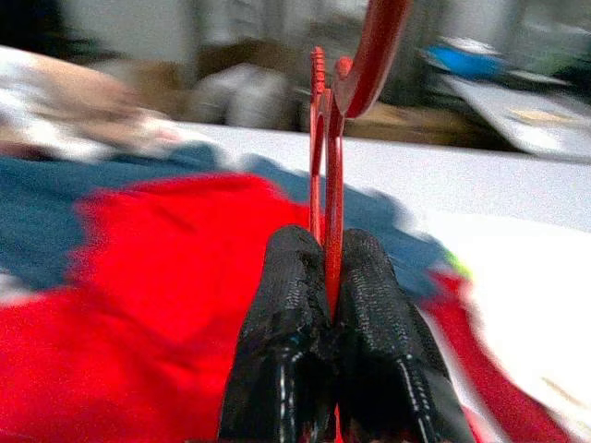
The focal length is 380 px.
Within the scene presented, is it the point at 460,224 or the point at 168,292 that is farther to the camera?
the point at 460,224

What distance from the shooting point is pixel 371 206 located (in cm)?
40.6

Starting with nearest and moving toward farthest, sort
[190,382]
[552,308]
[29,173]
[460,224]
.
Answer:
[190,382] → [29,173] → [552,308] → [460,224]

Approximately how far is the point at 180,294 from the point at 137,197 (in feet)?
0.305

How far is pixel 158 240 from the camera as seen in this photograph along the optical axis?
0.249m

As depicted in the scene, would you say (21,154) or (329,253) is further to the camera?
(21,154)

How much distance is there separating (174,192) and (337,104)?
0.230 metres

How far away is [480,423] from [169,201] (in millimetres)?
264

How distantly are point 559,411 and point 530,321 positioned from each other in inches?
3.48

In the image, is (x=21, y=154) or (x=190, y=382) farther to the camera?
(x=21, y=154)

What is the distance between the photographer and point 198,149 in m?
0.417

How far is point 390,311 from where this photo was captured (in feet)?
0.203

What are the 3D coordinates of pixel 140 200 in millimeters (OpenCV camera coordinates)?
(-112, -12, 268)

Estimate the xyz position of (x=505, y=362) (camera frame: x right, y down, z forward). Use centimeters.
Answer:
(16.7, 11.5, 29.1)

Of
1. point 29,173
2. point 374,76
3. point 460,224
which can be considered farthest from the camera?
point 460,224

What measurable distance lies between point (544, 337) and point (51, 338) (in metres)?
0.367

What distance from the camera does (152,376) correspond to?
0.608 ft

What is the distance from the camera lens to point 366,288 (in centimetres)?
6.6

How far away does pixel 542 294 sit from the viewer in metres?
0.363

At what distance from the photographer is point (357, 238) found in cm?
8.3

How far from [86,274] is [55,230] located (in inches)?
1.79

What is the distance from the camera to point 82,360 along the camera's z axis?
7.33 inches

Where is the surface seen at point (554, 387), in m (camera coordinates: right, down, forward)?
(0.194, 0.127, 0.274)
